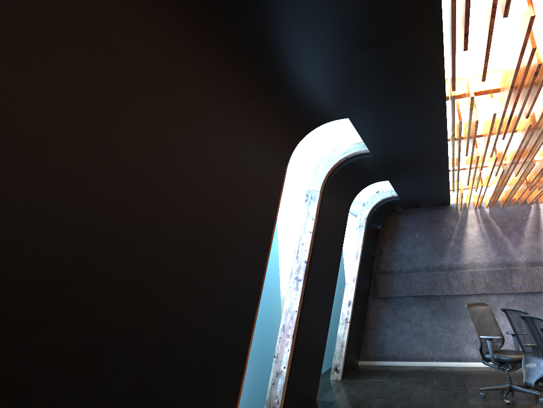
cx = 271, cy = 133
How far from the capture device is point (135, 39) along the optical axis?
232cm

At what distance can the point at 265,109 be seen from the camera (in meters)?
3.67

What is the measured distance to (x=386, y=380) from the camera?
310 inches

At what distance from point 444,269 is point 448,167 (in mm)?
3947

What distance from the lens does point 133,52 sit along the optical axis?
2332 mm

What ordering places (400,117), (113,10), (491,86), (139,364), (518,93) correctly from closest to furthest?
(113,10), (139,364), (518,93), (491,86), (400,117)

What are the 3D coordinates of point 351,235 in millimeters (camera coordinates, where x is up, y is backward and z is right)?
(-2976, -13662, 2360)

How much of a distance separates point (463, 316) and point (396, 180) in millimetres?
3965

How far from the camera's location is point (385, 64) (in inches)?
132

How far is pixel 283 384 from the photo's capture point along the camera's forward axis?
5.22 metres

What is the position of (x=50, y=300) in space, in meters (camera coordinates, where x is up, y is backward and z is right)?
(-0.72, -2.02, -0.96)

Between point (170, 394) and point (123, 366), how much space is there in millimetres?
651

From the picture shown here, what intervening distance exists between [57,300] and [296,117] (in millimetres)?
2508

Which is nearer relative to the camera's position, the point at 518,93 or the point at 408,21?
the point at 408,21

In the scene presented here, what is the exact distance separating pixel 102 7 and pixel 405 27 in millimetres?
1798

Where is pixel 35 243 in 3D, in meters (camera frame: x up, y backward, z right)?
(-0.45, -1.92, -0.98)

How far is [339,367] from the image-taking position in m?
8.11

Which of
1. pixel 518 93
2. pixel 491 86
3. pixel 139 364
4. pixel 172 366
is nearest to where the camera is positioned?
pixel 139 364

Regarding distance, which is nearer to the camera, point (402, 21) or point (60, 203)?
point (60, 203)

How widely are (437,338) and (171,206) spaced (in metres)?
8.27

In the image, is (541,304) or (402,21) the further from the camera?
(541,304)

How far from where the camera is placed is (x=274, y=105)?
373cm

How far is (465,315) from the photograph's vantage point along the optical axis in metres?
9.10
